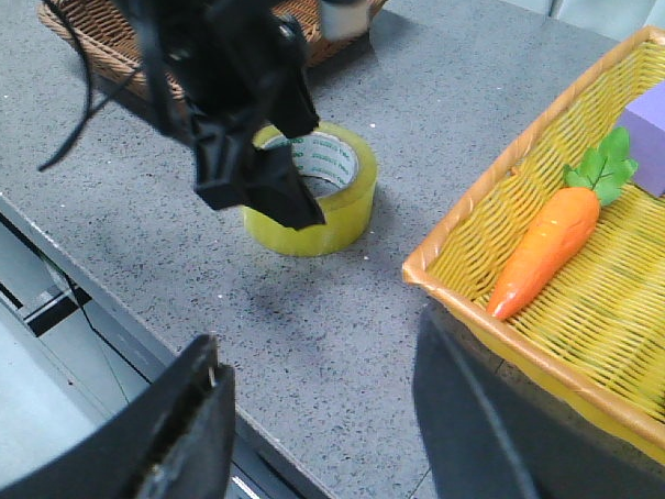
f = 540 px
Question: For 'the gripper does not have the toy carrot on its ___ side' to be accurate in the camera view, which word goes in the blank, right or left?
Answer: Left

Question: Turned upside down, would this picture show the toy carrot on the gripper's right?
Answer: No

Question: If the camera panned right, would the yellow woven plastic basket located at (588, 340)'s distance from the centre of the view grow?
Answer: No

